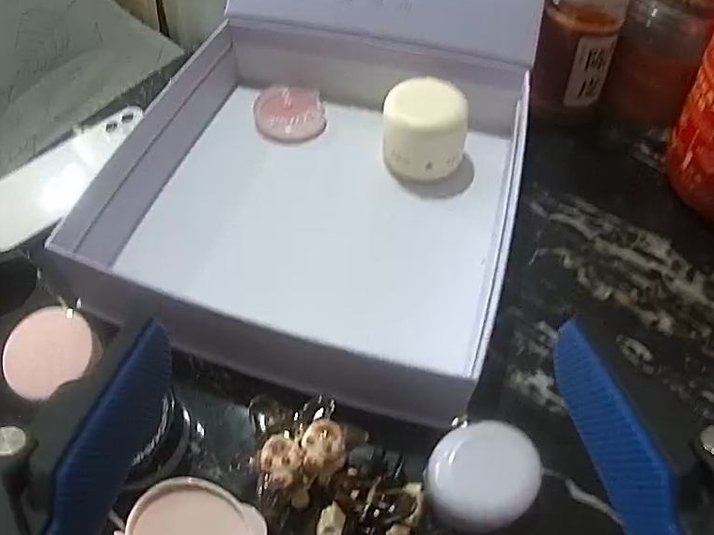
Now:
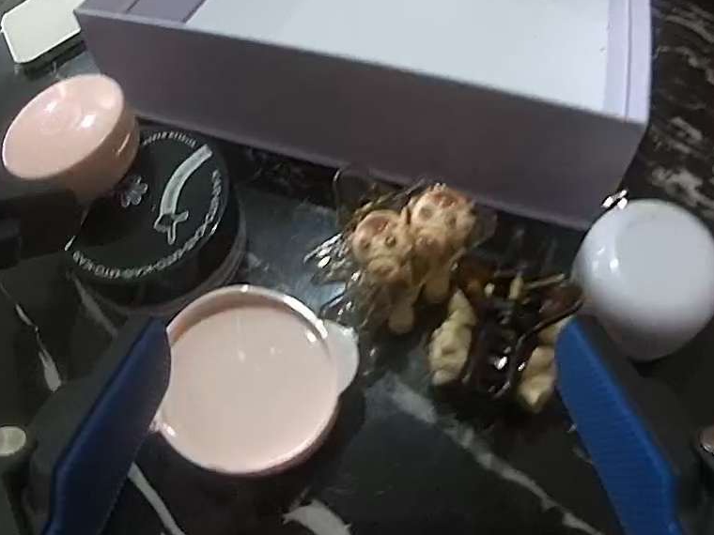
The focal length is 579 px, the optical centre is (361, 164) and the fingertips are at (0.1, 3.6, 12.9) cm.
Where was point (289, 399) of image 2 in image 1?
out of view
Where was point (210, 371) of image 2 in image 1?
out of view
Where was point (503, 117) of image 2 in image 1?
[375, 369]
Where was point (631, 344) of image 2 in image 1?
[463, 527]
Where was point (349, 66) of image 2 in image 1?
[261, 329]
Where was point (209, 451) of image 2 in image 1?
out of view
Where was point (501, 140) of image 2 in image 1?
[373, 379]
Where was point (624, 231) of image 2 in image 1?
[460, 449]
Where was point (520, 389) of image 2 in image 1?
out of view
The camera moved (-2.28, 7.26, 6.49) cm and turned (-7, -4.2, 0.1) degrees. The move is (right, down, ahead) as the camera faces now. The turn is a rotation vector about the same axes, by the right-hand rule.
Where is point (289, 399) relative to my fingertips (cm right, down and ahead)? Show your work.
Match in image 1: out of view, so can't triangulate
Depth ≈ 15.6 cm
Right of the camera ≈ -2.1 cm
Down from the camera ≈ 6.8 cm
Offset = (right, down, depth) - fingertips = (-2.1, 6.8, 15.6) - (0.1, 3.6, 12.9) = (-2.2, 3.2, 2.7) cm
Would the fingertips close on that exact spot? no
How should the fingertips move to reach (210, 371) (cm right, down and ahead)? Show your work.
Match in image 1: out of view, so can't triangulate
Depth ≈ 16.2 cm
Right of the camera ≈ -4.6 cm
Down from the camera ≈ 6.2 cm
Offset = (right, down, depth) - fingertips = (-4.6, 6.2, 16.2) - (0.1, 3.6, 12.9) = (-4.7, 2.6, 3.3) cm
Would the fingertips close on that exact spot? no
